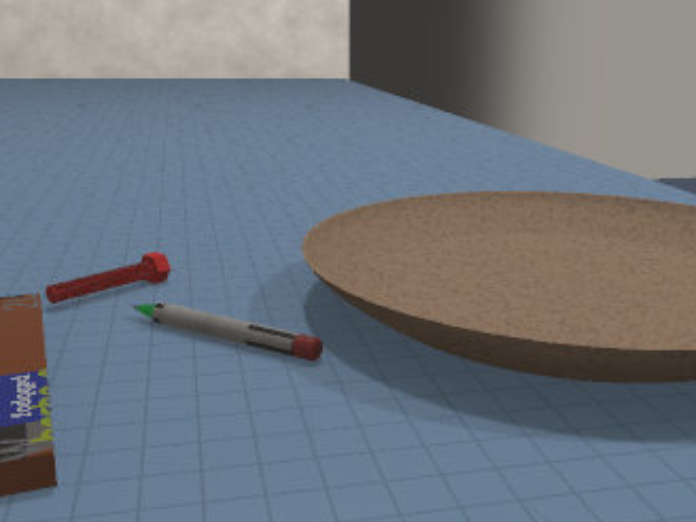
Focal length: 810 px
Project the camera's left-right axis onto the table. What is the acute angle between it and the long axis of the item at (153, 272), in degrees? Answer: 49 deg
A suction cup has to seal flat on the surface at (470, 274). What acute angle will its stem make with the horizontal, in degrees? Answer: 90 deg
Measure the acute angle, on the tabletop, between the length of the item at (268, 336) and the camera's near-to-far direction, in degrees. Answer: 59 deg
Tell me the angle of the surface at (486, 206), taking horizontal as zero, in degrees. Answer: 44 deg
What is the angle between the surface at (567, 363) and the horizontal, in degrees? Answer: 38 deg
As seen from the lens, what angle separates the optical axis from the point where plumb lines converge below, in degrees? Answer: 74 deg
